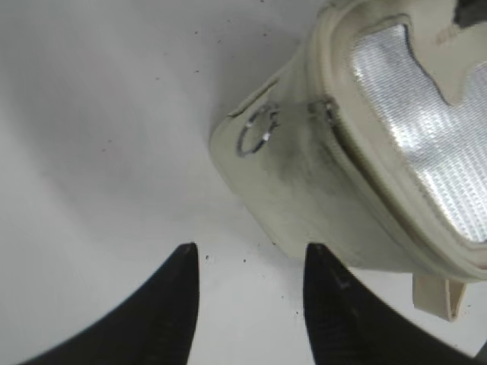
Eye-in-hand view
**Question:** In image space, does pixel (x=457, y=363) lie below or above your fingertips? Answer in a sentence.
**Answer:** Pixel (x=457, y=363) appears below the fingertips in the shot.

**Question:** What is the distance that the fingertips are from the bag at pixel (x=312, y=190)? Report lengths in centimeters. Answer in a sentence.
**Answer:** The bag at pixel (x=312, y=190) sits 7.8cm from the gripper's fingertips.

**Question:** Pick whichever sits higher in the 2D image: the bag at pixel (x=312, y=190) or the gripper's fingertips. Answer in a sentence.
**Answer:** In the 2D image, the bag at pixel (x=312, y=190) appears higher than the gripper's fingertips.

